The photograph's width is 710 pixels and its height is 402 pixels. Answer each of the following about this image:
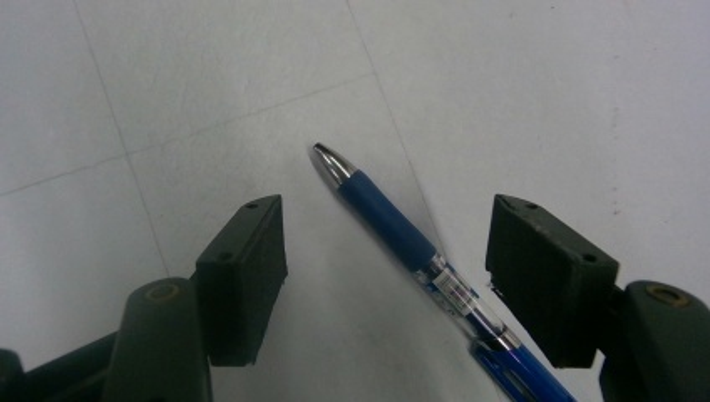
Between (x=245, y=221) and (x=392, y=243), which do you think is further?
(x=392, y=243)

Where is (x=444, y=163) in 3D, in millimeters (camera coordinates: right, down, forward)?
(34, -14, 136)

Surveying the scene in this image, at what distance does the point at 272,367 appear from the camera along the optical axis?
0.126m

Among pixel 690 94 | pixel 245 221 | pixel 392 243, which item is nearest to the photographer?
pixel 245 221

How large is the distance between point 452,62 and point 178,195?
0.112m

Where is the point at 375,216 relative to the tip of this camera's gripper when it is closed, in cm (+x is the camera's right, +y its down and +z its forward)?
(-0.2, -0.1, 1.1)

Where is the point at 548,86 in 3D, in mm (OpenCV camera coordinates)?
(76, -45, 142)

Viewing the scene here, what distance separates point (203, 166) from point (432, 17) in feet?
0.336

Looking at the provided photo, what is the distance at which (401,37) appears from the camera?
0.138 meters

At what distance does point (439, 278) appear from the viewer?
124 mm

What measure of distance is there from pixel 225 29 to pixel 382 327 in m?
0.122

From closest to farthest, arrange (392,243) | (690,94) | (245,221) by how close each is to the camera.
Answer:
(245,221), (392,243), (690,94)

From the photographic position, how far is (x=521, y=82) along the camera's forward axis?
141 mm

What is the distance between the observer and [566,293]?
0.230 ft

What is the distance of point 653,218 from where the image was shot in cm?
14.3

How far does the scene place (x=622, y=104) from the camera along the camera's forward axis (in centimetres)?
14.5

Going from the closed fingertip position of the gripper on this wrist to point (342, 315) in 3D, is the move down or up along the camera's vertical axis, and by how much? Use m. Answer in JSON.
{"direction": "down", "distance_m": 0.034}

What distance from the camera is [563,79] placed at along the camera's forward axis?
0.143m

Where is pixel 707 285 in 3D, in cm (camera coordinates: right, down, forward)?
(14.0, 3.4, 14.4)

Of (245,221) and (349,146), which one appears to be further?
(349,146)

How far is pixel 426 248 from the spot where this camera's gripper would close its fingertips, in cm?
2.2

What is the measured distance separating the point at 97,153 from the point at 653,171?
209 mm

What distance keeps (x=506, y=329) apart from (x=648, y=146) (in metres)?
0.094

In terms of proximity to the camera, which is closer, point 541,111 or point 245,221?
point 245,221

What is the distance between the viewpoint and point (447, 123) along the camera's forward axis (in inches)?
5.40

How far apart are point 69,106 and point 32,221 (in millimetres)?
41

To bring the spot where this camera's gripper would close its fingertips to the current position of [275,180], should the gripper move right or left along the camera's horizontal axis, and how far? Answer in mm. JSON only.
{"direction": "left", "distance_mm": 37}
